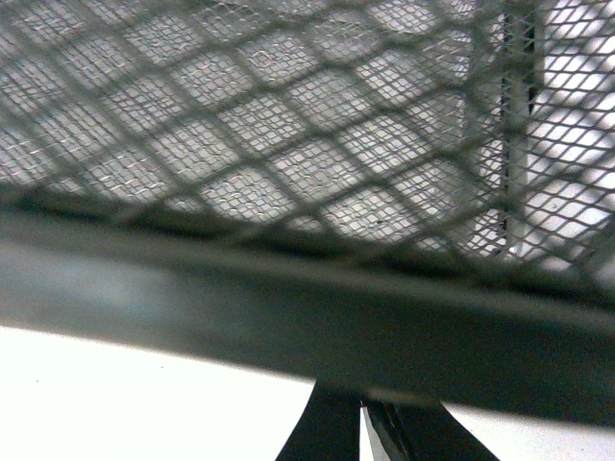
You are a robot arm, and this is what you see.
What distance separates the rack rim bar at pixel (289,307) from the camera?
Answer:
0.059m or so.
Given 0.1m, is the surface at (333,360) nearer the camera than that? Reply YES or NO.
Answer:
YES
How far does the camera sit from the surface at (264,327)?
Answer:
Somewhere near 0.060m.
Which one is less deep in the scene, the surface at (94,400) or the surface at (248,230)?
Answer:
The surface at (248,230) is in front.
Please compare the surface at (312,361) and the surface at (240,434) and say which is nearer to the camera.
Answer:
The surface at (312,361) is closer.
